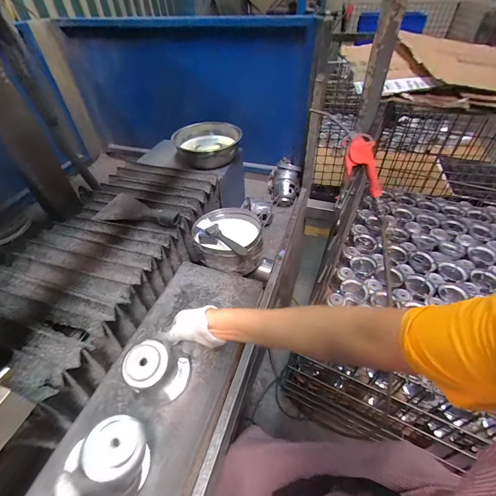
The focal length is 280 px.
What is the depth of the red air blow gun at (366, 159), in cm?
54.9
